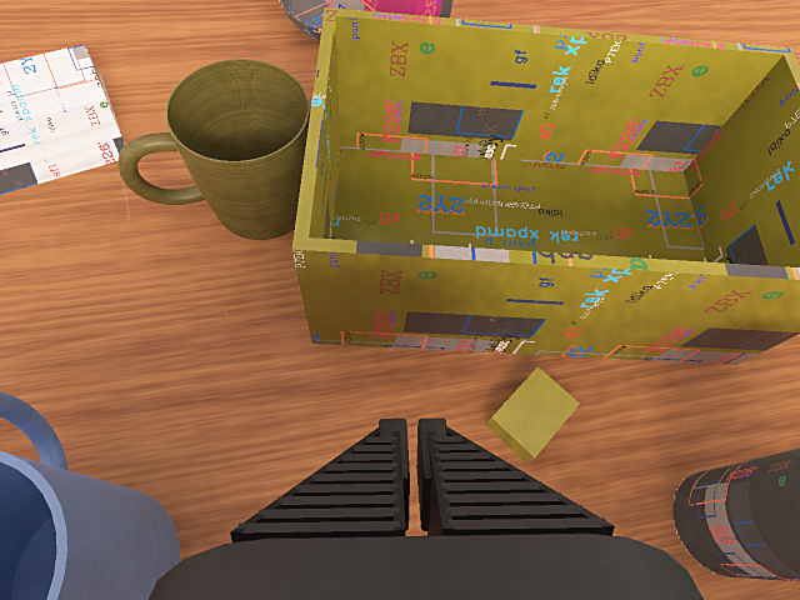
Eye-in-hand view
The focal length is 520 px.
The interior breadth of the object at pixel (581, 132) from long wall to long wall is 5.6 inches.
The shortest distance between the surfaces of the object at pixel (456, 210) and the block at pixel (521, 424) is 0.5 inches.
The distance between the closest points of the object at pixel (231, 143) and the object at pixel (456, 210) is 0.2 inches.
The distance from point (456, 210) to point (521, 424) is 5.9 inches.
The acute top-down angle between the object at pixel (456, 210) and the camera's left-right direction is 1 degree.
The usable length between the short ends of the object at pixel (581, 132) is 10.0 inches.
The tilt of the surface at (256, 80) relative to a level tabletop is 89 degrees.
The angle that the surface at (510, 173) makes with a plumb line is 90 degrees.
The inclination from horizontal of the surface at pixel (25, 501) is 90 degrees.
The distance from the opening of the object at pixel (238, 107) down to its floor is 3.1 inches.
